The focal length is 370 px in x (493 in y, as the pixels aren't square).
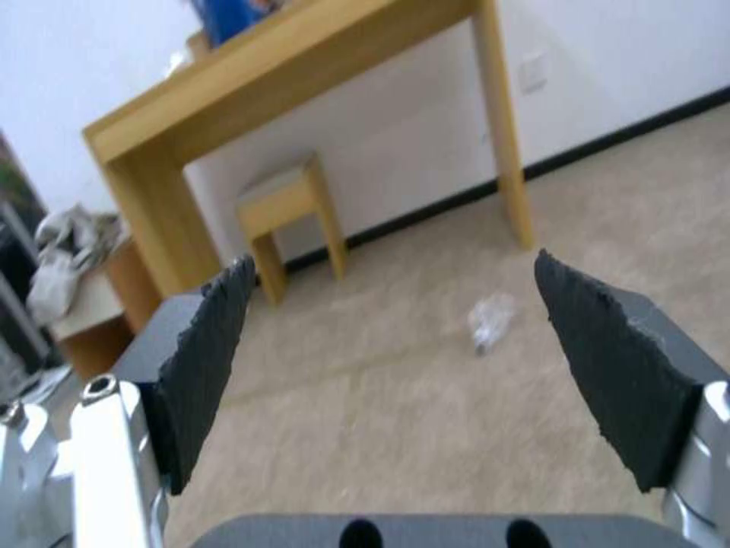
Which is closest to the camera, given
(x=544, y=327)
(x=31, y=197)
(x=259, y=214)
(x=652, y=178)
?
(x=544, y=327)

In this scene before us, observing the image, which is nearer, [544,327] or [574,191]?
[544,327]

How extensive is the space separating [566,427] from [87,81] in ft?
7.249

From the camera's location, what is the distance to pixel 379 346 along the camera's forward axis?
116.9 centimetres

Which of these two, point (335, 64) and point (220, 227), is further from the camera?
point (220, 227)

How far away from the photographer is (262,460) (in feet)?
3.268

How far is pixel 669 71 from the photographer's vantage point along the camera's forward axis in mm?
1382

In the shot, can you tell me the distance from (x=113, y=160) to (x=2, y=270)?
1.552 metres

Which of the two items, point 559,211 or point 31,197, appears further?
point 31,197

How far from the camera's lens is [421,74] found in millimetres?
1542

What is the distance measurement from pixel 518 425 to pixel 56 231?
5.598 feet

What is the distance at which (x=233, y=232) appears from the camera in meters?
1.901

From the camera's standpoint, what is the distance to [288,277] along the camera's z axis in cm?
188.4

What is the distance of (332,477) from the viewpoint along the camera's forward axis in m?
0.863

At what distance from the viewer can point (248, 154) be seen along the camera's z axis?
5.784ft

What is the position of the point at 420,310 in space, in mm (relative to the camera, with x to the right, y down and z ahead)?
(175, 96, 1219)

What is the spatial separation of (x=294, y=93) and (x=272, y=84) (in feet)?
0.304

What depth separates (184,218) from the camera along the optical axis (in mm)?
1669

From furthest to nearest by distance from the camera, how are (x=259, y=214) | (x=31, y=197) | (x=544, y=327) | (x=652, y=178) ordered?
1. (x=31, y=197)
2. (x=259, y=214)
3. (x=652, y=178)
4. (x=544, y=327)

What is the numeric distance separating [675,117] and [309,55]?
1.424 meters

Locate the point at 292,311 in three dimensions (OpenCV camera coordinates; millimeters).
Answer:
(-320, 128, 1591)

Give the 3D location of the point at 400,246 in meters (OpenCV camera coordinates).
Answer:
(0.145, -0.081, 1.635)

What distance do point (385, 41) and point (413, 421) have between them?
108.1 centimetres
